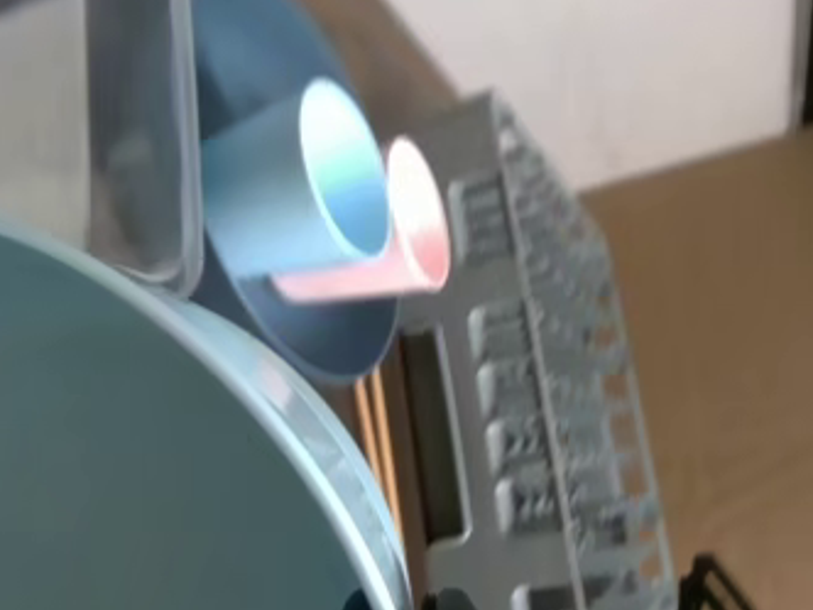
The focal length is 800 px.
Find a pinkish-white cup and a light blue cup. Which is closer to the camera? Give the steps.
Pinkish-white cup: at (412, 268), depth ≈ 38.5 cm
Light blue cup: at (297, 219), depth ≈ 31.2 cm
Depths: 31.2 < 38.5
Answer: light blue cup
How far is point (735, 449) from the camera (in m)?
1.058
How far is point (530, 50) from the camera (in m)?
0.833
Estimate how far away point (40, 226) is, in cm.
23.0
